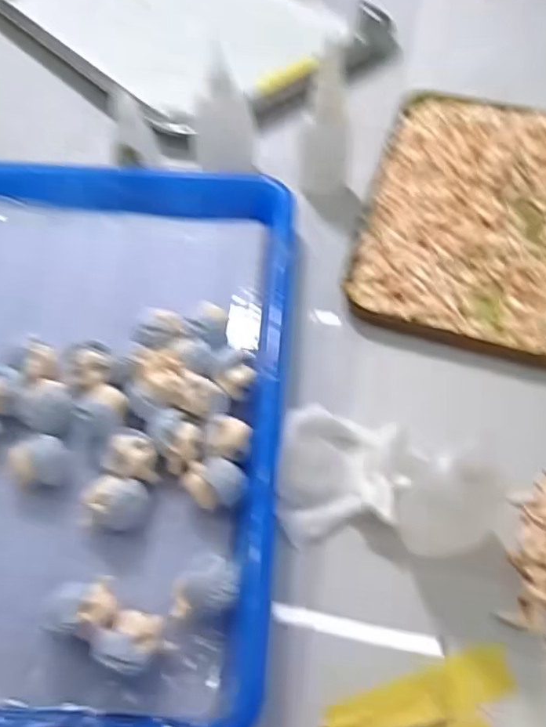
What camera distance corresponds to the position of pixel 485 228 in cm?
39.8

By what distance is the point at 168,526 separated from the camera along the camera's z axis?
29.1 cm

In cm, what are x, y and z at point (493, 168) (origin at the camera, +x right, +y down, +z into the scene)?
(16.3, -14.4, 43.2)

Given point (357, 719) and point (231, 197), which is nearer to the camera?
point (357, 719)

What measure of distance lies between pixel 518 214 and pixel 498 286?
0.235 ft

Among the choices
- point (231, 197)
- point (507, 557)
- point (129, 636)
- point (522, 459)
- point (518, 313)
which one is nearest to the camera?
point (129, 636)

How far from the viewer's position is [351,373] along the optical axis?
34.5 centimetres

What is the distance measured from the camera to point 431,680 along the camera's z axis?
25.4cm

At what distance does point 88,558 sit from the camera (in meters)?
0.28

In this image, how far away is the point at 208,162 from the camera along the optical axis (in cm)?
44.0

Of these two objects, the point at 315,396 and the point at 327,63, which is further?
the point at 327,63

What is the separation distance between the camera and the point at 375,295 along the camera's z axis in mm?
368

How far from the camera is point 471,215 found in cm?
40.4

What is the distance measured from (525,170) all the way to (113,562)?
0.38 meters

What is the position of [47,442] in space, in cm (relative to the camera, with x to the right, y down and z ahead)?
(-10.8, 3.8, 29.9)

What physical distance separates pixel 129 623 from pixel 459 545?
0.16m

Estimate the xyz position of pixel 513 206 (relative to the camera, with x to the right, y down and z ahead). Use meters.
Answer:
(0.171, -0.112, 0.416)

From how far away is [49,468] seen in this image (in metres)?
0.30

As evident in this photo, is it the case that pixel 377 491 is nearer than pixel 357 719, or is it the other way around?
pixel 357 719

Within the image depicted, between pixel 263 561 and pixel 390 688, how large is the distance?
7.4 cm

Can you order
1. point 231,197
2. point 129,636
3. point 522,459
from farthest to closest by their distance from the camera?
point 231,197
point 522,459
point 129,636

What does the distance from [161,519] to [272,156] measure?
277 mm

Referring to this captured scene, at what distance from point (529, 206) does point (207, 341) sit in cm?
25.6
